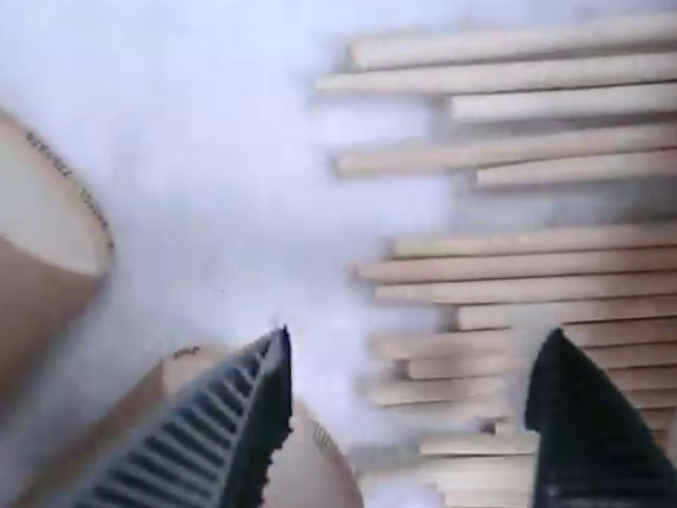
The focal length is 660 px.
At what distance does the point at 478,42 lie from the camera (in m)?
0.14

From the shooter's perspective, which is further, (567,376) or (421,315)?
(421,315)

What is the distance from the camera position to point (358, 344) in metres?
0.16

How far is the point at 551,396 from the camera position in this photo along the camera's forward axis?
107 mm

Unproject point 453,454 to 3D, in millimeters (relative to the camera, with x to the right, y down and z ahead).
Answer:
(29, 51, 169)

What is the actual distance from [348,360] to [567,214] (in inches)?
2.42

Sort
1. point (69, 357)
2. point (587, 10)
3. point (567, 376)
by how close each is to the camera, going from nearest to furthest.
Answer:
point (567, 376) → point (587, 10) → point (69, 357)

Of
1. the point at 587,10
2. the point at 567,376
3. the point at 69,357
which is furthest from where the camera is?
the point at 69,357

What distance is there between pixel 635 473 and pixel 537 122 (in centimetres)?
7.9

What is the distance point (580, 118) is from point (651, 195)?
2.4cm

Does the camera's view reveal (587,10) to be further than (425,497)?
No

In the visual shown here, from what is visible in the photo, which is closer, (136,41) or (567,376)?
(567,376)

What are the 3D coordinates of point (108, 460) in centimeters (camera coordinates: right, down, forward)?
(-3.1, 2.8, 8.9)

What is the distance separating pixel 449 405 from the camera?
0.17m

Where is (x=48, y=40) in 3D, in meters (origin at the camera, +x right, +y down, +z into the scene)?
(-0.062, -0.046, 0.139)

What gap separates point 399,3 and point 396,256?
0.06m

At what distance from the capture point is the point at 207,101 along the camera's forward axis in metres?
0.14

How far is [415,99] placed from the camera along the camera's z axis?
142 mm

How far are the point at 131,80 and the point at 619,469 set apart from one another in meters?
0.12

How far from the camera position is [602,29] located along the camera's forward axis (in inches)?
5.42

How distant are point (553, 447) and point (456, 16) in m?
0.09

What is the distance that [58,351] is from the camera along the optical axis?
0.16 meters

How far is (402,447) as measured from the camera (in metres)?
0.17
